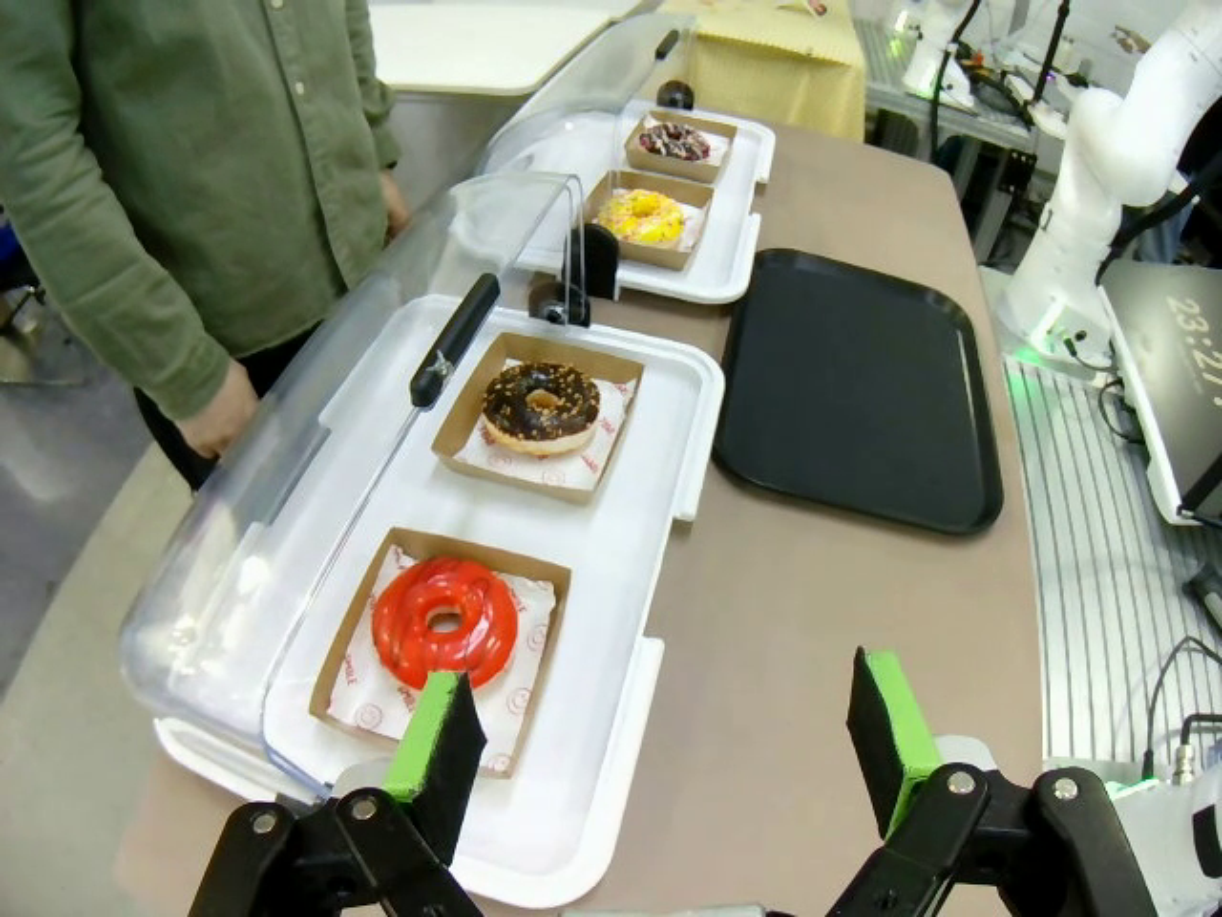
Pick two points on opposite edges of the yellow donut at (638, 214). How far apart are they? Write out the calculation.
Physical size ≈ 9.3 cm
Edges: (596, 216), (682, 216)
Size in pixels = 682 - 596 = 86 px
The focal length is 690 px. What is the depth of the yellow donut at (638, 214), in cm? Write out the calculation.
Distance = focal length * physical size / size in pixels = 690 * 9.3 / 86 = 74.6 cm
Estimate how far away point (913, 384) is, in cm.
63.1
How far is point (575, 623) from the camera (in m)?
0.45
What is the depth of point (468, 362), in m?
0.59
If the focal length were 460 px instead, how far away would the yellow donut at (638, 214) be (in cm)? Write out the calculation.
Distance = focal length * physical size / size in pixels = 460 * 9.3 / 86 = 49.7 cm
